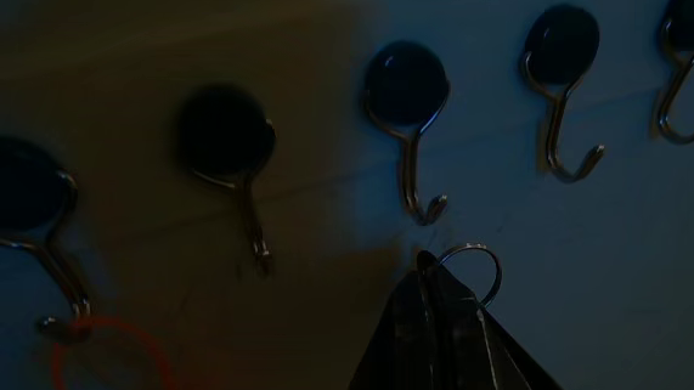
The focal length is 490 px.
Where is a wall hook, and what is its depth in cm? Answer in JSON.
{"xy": [406, 83], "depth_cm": 10.4}
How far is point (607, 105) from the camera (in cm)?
13.1
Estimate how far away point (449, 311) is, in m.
0.088
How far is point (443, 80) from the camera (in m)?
0.106
